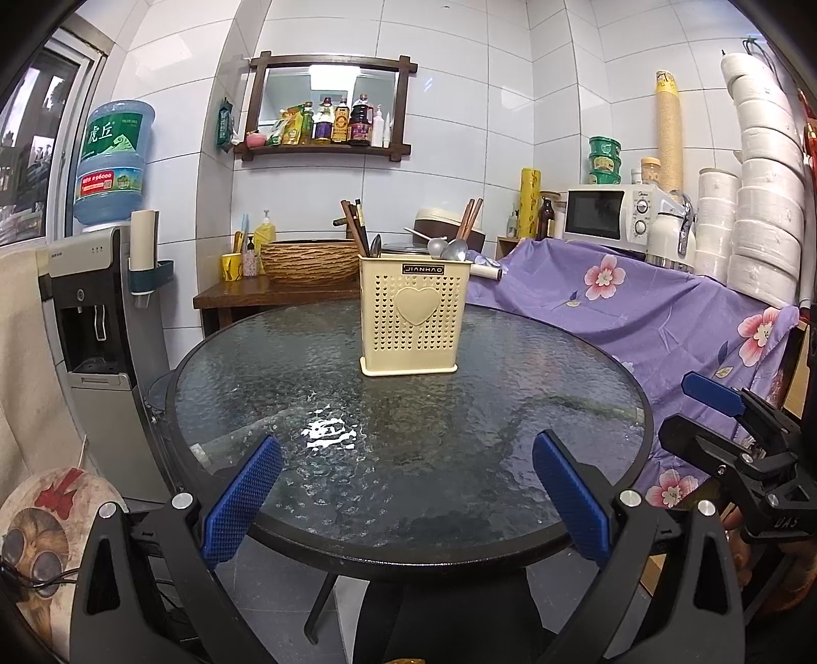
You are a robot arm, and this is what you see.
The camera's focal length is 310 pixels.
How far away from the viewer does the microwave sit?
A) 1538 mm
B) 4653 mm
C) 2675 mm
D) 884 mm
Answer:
D
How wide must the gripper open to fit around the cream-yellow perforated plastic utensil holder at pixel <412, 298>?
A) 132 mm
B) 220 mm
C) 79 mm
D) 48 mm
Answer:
A
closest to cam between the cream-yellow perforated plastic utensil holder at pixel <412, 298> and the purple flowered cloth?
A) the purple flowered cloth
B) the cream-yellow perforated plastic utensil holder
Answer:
B
